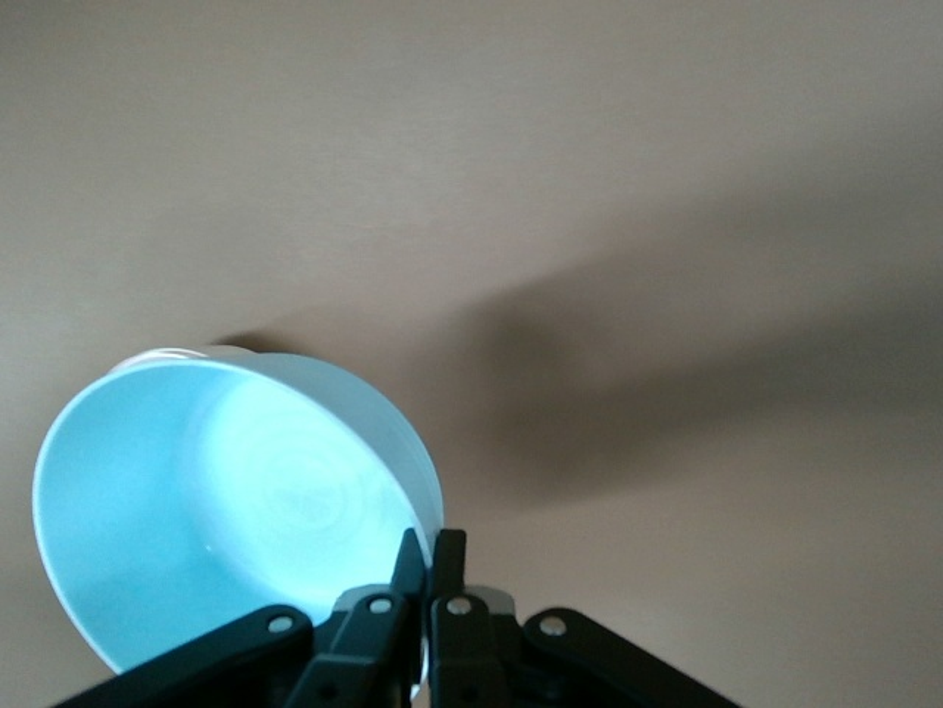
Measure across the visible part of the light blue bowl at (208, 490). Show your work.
Real span ≈ 11.0 cm
Opposite edges: (39, 540), (422, 444)
Span in the image = √((422 − 39)² + (540 − 444)²) = 395 px
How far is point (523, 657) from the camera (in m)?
0.108
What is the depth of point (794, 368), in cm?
26.9
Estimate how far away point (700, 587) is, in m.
0.313
